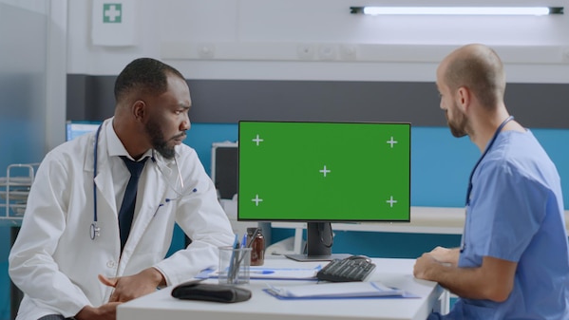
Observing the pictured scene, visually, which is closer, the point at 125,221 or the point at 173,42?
the point at 125,221

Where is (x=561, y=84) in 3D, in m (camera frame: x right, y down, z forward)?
(1.46, -0.40, 4.54)

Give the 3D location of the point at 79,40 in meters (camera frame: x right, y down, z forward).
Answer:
(-1.18, -0.69, 4.95)

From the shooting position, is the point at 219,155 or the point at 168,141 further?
the point at 219,155

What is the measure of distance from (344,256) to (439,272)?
607 mm

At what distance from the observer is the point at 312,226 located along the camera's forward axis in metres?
2.74

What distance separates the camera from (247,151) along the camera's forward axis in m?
2.72

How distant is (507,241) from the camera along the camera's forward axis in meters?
1.89

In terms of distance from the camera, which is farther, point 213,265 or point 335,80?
point 335,80

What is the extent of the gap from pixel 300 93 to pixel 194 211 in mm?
2301

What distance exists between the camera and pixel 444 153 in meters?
4.61

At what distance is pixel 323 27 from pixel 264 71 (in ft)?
1.34

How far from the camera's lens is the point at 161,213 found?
8.15 ft

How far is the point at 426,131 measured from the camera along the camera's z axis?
4.64 metres

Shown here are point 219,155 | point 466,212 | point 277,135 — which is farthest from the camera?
point 219,155

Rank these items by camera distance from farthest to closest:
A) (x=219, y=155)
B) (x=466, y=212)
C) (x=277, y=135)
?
(x=219, y=155), (x=277, y=135), (x=466, y=212)

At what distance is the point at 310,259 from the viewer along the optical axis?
8.56ft

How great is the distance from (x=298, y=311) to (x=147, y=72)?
42.7 inches

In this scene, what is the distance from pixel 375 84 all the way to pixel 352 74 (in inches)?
5.6

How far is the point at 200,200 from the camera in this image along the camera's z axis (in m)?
2.55

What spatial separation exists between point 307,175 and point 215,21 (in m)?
2.33

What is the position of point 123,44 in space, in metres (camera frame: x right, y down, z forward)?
(-0.91, -0.65, 4.84)

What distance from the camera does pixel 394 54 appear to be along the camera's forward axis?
4643 mm
